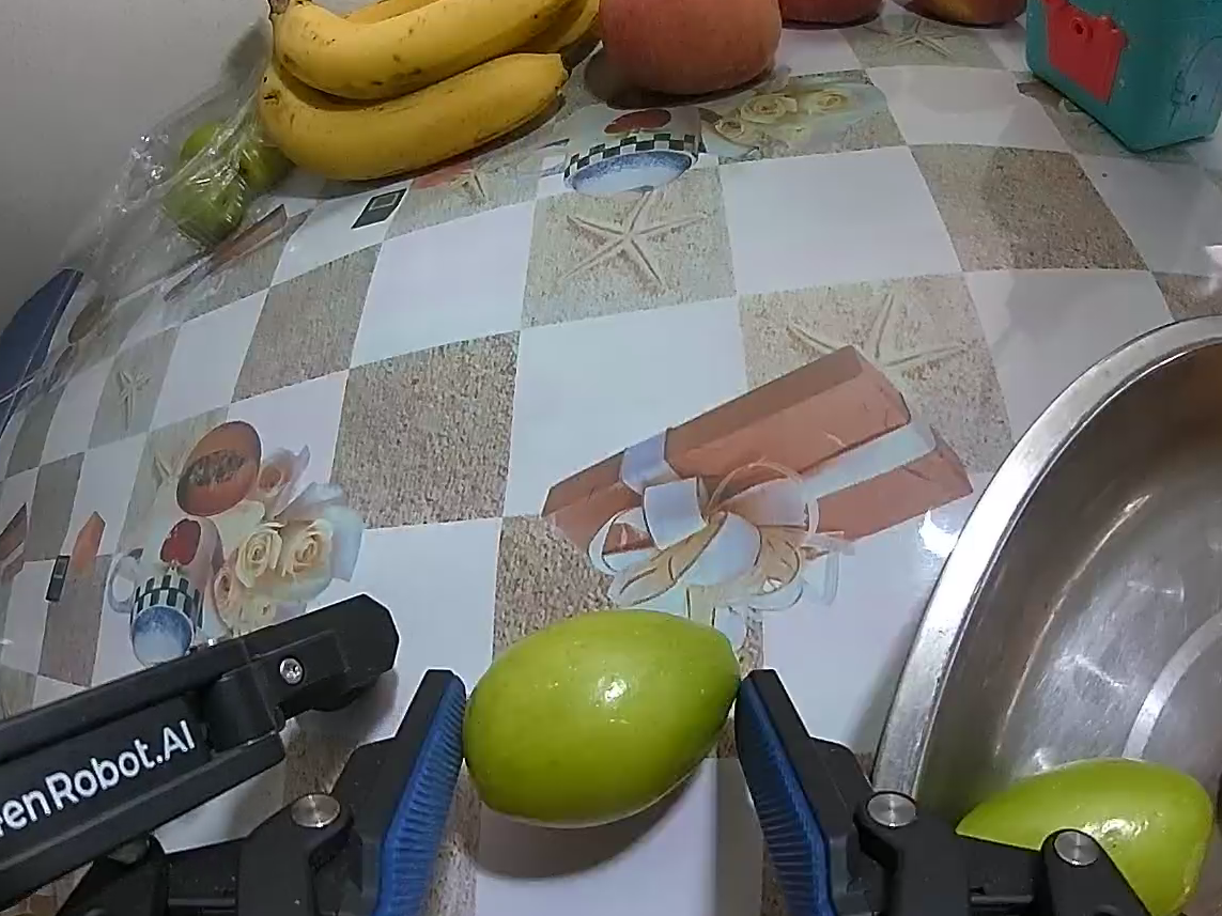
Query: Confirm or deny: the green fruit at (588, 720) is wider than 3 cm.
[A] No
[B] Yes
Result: [B]
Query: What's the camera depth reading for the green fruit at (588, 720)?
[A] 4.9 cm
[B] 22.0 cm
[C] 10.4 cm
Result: [C]
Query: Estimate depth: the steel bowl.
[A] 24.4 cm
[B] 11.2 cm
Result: [B]
